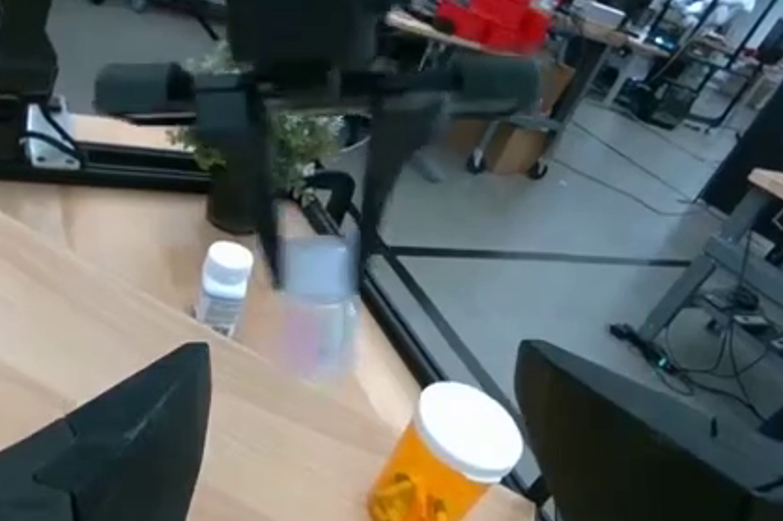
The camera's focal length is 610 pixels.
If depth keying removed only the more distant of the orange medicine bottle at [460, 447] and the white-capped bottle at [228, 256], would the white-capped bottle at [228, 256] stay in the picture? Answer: No
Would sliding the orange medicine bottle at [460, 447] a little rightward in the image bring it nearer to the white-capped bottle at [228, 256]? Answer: No
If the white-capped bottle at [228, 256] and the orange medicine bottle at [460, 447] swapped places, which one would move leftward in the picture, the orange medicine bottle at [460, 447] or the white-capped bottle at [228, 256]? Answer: The orange medicine bottle
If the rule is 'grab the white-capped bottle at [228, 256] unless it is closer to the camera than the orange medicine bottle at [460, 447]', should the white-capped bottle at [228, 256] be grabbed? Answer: Yes
